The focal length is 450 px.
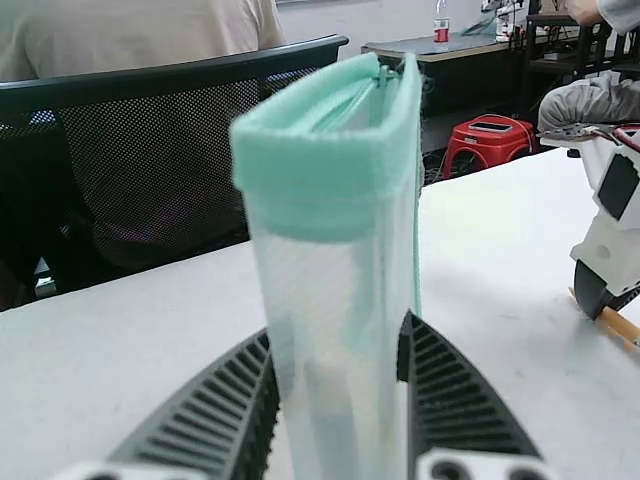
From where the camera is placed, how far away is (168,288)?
1.452ft

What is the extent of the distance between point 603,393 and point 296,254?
0.30 meters

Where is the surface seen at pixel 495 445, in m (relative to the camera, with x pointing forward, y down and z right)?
(0.080, 0.037, 0.031)

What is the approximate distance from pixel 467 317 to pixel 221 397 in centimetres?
31.6

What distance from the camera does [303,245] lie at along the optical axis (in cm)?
8.5

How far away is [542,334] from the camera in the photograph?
1.140ft

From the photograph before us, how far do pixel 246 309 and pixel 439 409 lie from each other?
310mm

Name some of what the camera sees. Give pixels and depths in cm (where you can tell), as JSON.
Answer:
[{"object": "black chair", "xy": [131, 169]}, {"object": "orange pencil", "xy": [612, 326], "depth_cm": 32.5}, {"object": "pouch", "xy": [336, 250], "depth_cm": 8.5}]

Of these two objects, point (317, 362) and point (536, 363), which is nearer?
point (317, 362)

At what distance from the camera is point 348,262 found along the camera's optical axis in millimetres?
88

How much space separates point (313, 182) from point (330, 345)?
41mm

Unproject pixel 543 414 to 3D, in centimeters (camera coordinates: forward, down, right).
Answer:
(29.0, 11.3, 14.1)

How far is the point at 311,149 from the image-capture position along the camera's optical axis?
2.90 inches

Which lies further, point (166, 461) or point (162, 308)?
point (162, 308)

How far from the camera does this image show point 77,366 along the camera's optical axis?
0.37 m

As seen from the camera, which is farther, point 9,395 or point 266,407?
point 9,395

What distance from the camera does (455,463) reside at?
7.3 centimetres

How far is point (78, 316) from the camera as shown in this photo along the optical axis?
0.43 m
